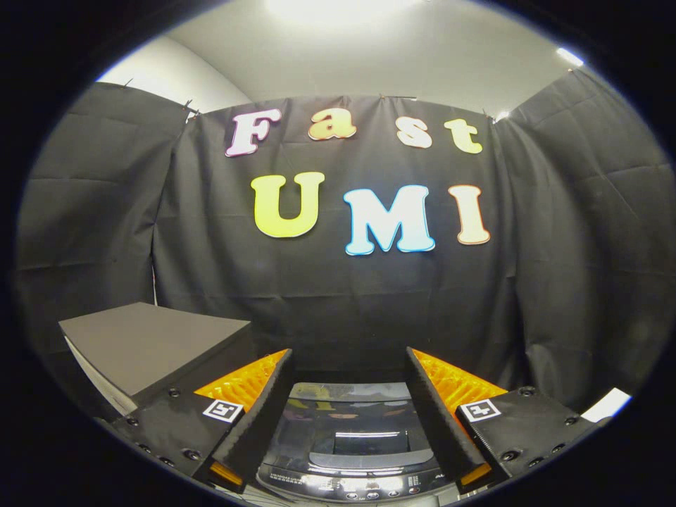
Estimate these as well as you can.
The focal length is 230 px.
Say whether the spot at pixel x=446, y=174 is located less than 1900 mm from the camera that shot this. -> yes
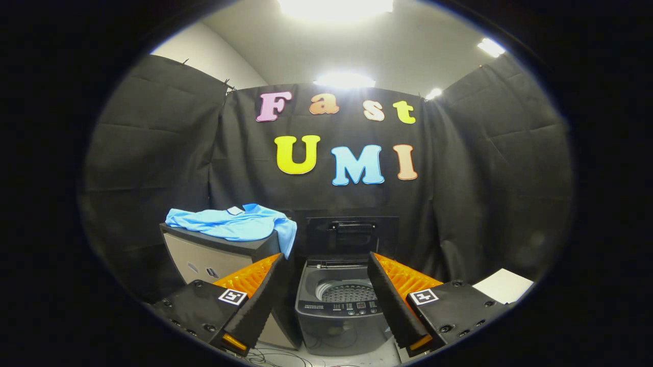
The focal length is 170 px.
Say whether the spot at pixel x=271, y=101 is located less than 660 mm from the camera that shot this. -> no
